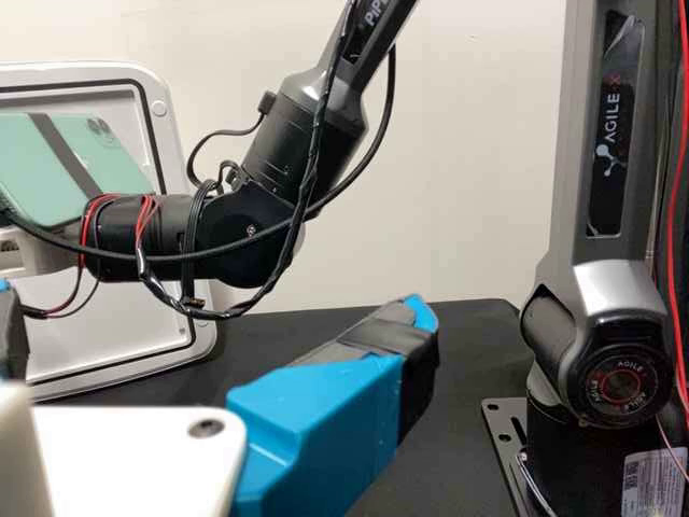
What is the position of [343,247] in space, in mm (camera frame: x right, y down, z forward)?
(3, -20, 751)

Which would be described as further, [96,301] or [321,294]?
[321,294]

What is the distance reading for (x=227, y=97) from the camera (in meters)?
0.694

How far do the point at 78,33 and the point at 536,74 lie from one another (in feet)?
2.052

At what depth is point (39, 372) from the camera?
0.574m

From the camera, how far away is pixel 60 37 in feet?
2.135

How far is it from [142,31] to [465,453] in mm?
646

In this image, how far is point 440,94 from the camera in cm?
68.4

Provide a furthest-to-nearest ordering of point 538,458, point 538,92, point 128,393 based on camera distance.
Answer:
point 538,92, point 128,393, point 538,458

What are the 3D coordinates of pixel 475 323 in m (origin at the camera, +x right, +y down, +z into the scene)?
(0.184, 0.088, 0.665)

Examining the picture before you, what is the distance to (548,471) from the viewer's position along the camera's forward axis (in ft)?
1.026

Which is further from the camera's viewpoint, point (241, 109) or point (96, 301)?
point (241, 109)

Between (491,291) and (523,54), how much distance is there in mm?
348

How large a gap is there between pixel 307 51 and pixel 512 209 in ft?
1.240

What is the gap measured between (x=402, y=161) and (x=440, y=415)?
385 mm

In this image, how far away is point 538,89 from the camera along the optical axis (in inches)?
27.04

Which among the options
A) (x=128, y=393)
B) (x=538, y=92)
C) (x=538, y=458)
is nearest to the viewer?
(x=538, y=458)

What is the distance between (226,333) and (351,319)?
7.39 inches

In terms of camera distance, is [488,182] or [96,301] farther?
[488,182]

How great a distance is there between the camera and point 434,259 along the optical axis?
2.477 ft

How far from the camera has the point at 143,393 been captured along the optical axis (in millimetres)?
575

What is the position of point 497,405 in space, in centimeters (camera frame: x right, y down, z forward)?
(15.0, 14.0, 46.6)

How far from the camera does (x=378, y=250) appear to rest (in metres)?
0.751
